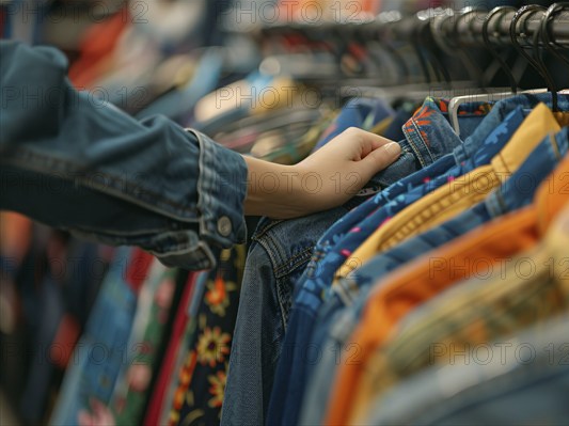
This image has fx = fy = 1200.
### How much distance separates the camera from the yellow shirt at (456, 192), in cm? Round it.
124

